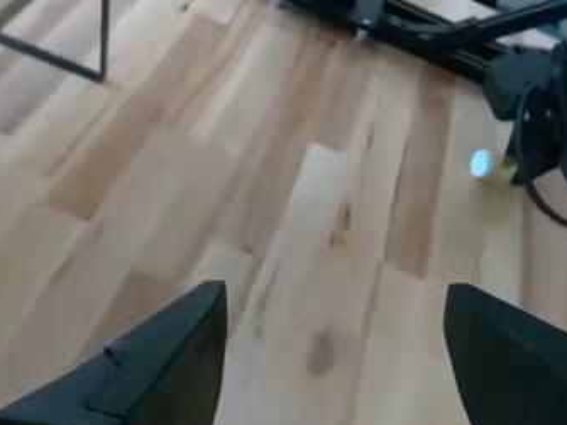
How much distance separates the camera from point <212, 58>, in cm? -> 55.9 cm
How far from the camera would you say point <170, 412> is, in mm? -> 69 mm
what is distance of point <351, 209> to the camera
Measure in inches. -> 19.3 in
